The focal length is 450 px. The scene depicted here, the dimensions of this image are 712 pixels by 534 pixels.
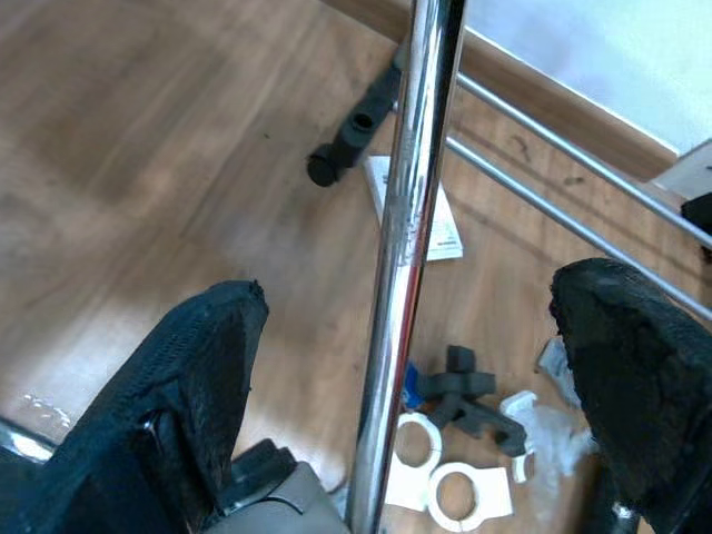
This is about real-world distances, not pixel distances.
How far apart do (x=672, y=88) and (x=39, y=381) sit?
841mm

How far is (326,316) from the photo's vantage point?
49.9 cm

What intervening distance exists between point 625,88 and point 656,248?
9.87 inches

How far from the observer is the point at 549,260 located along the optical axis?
0.628 m

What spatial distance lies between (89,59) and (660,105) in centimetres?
77.9

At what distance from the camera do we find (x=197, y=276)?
1.555ft

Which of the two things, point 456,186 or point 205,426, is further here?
point 456,186

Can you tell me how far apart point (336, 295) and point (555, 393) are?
291mm

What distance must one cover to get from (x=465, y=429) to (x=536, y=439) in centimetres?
7.6

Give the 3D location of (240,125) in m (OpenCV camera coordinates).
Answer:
(-0.149, -0.173, 0.567)

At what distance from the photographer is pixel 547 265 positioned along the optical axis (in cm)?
62.3

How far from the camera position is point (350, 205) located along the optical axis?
56.7 cm

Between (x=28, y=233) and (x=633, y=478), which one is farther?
(x=28, y=233)

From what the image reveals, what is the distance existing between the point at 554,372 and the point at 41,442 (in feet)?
1.741

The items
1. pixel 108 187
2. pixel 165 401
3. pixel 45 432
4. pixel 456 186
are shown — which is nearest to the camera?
pixel 165 401

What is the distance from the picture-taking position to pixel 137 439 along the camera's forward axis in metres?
0.059

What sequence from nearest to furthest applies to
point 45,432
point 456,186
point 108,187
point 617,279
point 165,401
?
1. point 165,401
2. point 617,279
3. point 45,432
4. point 108,187
5. point 456,186

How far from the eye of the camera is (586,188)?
701mm

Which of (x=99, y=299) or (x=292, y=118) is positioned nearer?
(x=99, y=299)

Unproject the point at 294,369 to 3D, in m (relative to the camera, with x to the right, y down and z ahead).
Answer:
(-0.067, 0.112, 0.463)

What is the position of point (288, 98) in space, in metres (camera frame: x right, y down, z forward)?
(-0.094, -0.218, 0.600)

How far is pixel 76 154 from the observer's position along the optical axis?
1.608 ft

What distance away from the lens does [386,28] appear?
0.652 meters
